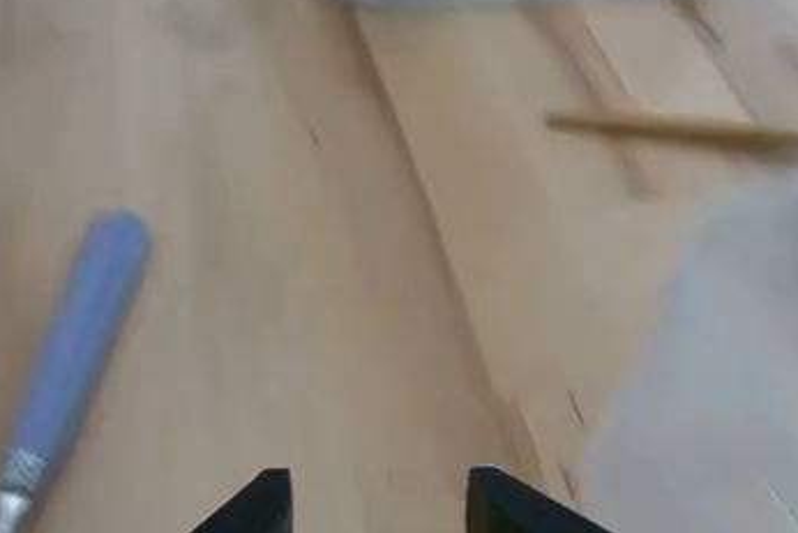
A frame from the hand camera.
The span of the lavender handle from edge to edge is 1.7cm.
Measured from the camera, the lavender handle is 22.4cm away.
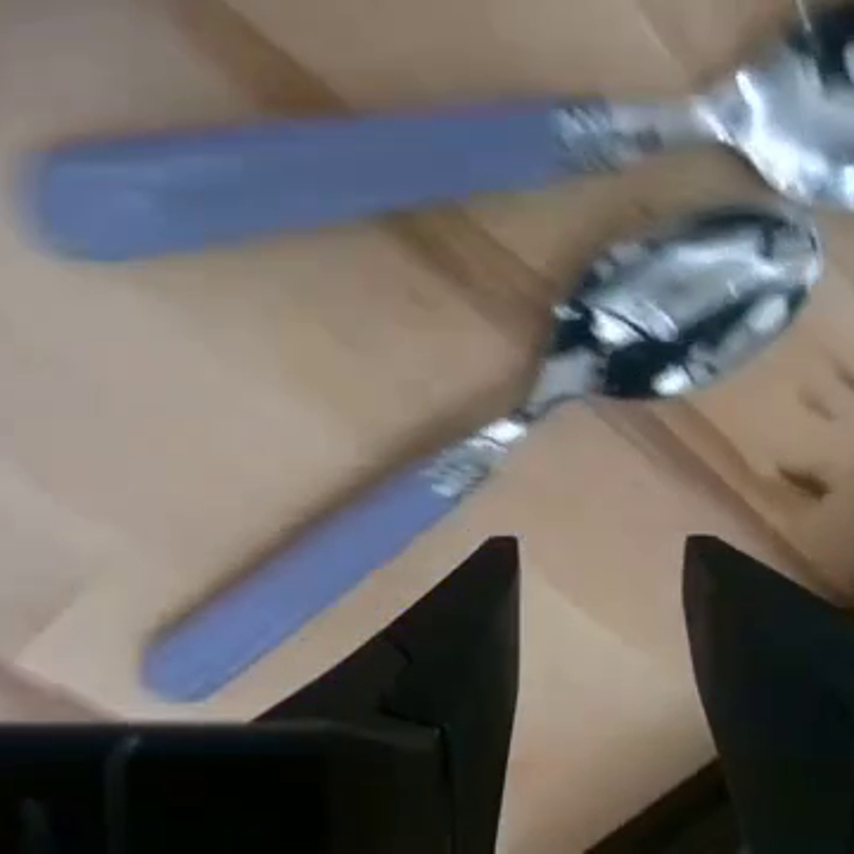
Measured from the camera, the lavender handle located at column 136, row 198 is 11.8cm away.
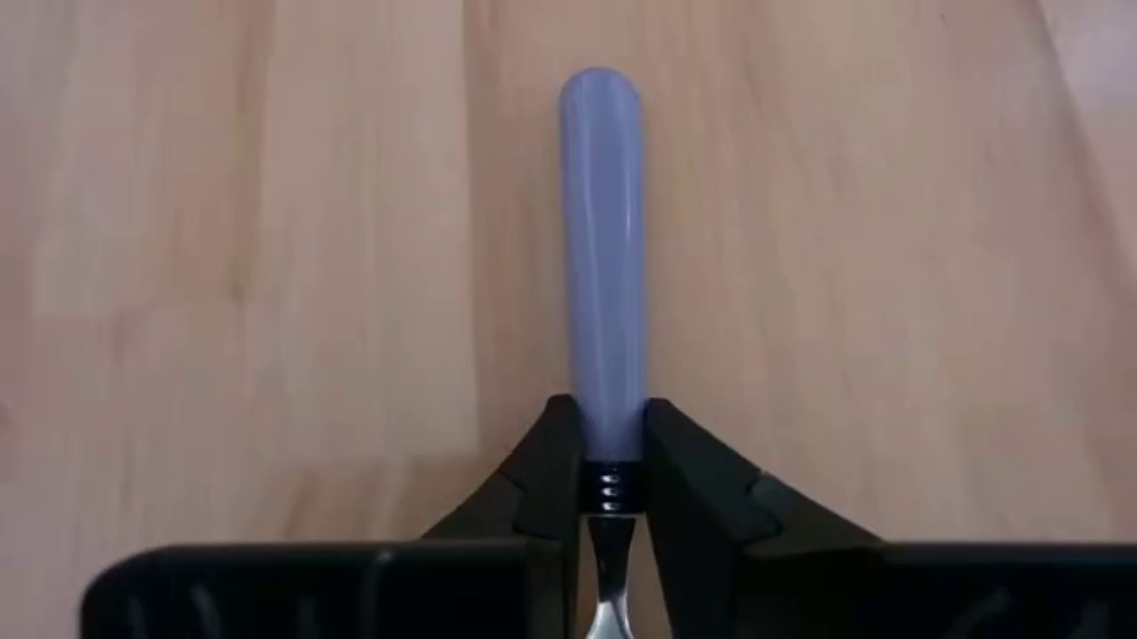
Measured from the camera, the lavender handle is 11.1cm away.
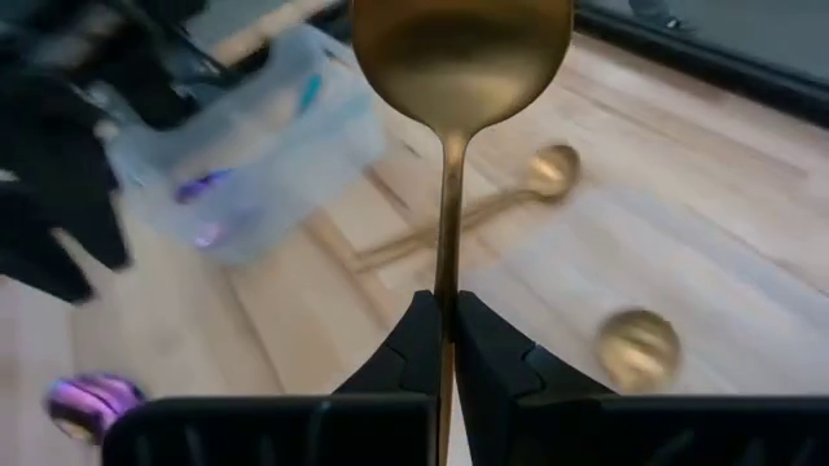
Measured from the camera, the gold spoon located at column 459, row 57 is 10.1cm away.
